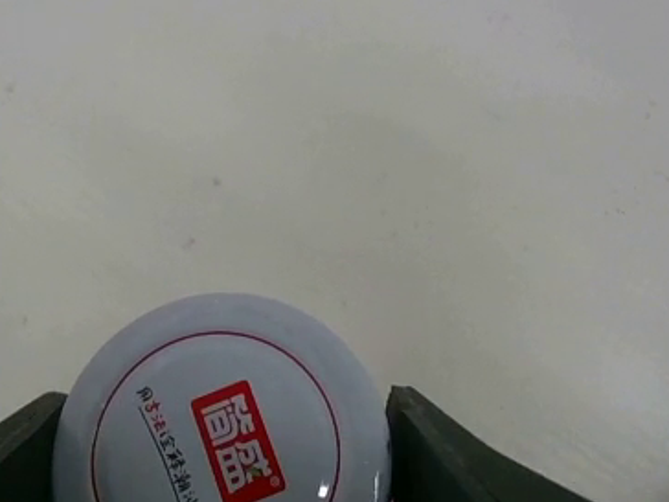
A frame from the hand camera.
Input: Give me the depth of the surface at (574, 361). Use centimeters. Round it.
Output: 22
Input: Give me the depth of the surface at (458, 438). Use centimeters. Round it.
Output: 11
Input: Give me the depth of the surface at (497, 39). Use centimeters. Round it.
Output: 26
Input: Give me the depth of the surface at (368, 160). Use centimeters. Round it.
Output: 25
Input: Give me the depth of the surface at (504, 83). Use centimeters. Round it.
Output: 25
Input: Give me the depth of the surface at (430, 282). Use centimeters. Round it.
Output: 23
